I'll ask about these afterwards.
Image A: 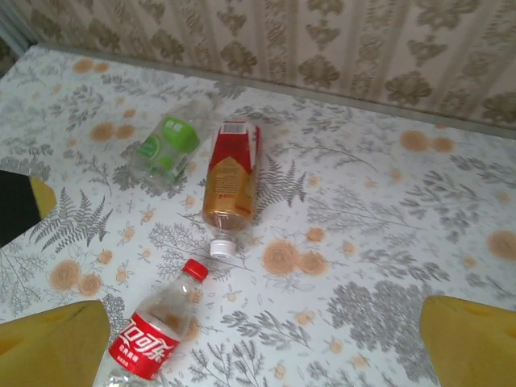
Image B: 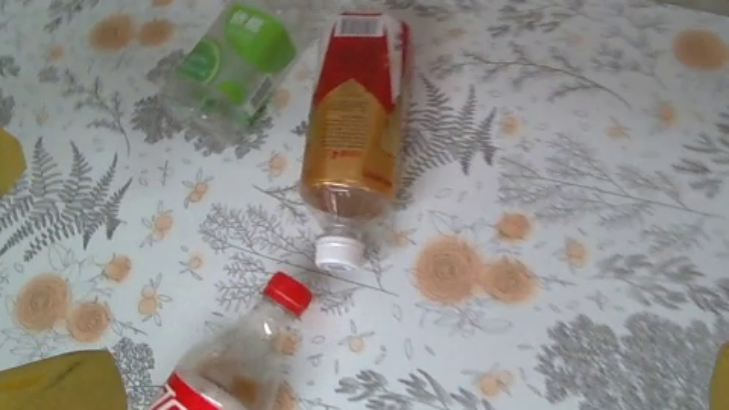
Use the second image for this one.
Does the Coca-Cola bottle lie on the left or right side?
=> left
